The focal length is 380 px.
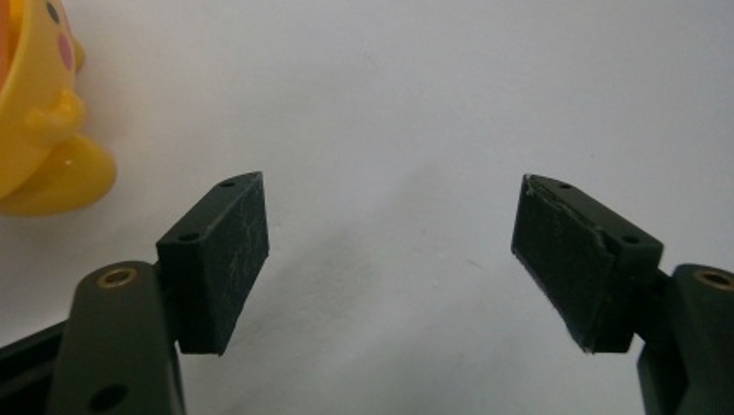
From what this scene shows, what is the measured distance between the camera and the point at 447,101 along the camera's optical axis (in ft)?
0.589

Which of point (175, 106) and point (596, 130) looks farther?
point (596, 130)

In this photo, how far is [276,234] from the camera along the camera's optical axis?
0.140 metres

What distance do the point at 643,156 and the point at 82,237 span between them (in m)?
0.244

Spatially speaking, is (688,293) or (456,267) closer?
(688,293)

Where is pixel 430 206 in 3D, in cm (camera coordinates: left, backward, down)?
(-2.6, -15.4, -0.1)

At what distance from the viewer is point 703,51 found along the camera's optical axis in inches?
8.78

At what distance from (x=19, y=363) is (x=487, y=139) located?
0.169 metres

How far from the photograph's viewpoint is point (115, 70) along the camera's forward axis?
0.525ft

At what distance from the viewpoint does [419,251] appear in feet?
0.476

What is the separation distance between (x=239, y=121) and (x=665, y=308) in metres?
0.151

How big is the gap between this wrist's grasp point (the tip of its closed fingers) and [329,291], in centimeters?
4.7

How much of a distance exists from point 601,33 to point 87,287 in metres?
0.266

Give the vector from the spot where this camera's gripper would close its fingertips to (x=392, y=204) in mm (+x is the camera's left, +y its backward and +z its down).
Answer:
(-5, -44, 3)

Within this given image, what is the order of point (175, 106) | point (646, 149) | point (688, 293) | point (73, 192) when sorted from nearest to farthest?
point (688, 293)
point (73, 192)
point (175, 106)
point (646, 149)

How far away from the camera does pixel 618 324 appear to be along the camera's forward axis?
76 millimetres

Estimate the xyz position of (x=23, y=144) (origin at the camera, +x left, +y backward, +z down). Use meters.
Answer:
(0.089, -0.096, -0.016)

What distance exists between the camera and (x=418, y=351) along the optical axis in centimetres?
13.0

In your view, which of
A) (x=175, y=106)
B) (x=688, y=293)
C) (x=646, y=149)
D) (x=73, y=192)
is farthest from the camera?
(x=646, y=149)

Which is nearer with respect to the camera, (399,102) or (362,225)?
(362,225)

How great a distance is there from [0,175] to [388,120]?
0.131 metres

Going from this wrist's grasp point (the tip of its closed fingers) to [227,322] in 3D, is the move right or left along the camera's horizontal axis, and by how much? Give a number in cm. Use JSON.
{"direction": "left", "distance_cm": 3.5}

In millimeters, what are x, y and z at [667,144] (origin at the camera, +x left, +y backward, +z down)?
(-152, -189, -32)

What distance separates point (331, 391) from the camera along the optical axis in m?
0.121

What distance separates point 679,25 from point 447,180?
19.9 cm

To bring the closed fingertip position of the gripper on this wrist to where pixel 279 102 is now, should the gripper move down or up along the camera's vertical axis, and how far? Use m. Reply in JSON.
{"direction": "up", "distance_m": 0.042}

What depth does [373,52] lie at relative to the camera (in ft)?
0.610
